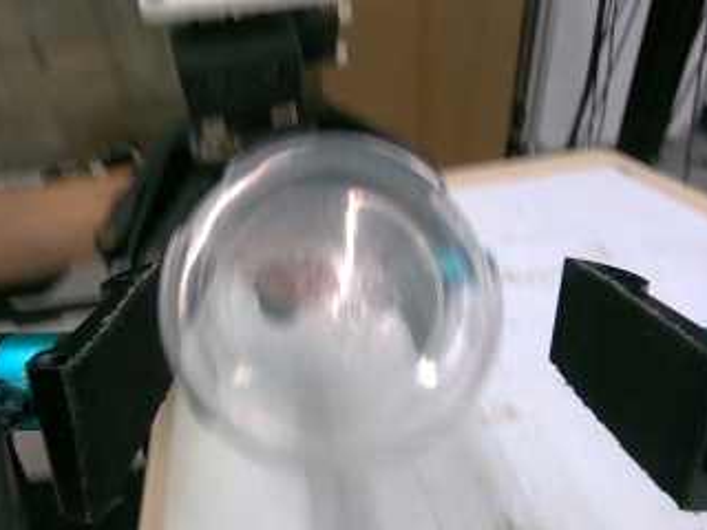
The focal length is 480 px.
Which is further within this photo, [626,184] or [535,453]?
[626,184]

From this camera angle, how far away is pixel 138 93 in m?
2.181

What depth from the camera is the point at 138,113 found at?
2.227 metres

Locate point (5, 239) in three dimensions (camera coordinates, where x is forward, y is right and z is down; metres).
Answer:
(0.339, -0.262, -0.019)

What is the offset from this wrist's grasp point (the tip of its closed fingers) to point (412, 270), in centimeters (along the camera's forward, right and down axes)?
(0.3, 1.4, -0.5)

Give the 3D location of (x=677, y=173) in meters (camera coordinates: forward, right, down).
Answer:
(2.162, 1.377, -0.393)

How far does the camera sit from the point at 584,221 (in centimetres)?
49.7

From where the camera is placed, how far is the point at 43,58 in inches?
78.14

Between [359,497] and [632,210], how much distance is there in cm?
41.5

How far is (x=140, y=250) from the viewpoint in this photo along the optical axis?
154mm

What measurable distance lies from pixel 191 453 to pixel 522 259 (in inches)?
12.61

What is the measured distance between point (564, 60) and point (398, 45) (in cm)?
64.8

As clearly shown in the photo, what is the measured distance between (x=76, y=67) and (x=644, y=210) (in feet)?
7.629

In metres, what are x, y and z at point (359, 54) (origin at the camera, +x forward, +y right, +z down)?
(1.633, 0.016, -0.717)

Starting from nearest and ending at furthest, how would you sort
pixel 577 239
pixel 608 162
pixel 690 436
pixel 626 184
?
pixel 690 436
pixel 577 239
pixel 626 184
pixel 608 162

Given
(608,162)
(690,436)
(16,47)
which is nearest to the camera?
(690,436)

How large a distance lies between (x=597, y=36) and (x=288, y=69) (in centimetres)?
128.8

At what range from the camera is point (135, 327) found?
0.082m

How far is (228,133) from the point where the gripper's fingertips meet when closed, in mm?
107

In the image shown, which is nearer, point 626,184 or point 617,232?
point 617,232

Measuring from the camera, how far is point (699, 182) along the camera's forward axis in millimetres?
2065

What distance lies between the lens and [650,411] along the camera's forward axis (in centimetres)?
8.0

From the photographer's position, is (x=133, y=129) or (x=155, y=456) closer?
(x=155, y=456)

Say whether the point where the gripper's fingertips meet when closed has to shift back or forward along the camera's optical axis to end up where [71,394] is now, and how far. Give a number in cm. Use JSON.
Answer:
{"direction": "back", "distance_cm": 5.0}

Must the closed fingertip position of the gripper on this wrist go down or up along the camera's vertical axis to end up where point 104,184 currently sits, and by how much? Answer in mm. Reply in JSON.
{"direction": "up", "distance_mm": 68}

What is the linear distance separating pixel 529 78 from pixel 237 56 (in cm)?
195.4

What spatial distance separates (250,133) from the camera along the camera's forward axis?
191 mm
